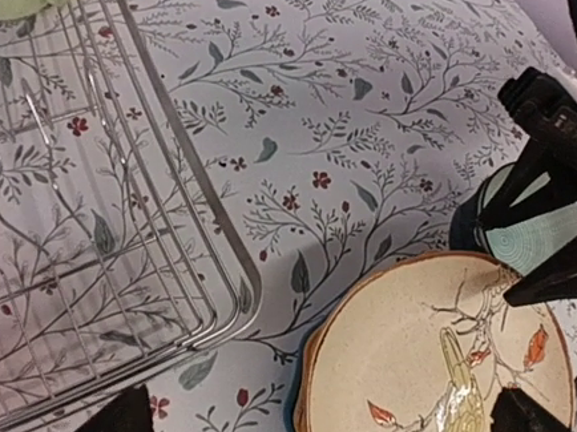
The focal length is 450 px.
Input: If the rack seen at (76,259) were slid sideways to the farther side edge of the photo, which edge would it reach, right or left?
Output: right
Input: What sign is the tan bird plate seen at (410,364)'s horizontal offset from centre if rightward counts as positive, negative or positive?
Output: positive
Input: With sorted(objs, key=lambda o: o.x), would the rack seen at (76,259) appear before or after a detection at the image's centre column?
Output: before
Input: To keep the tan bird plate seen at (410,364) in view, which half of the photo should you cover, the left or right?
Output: left
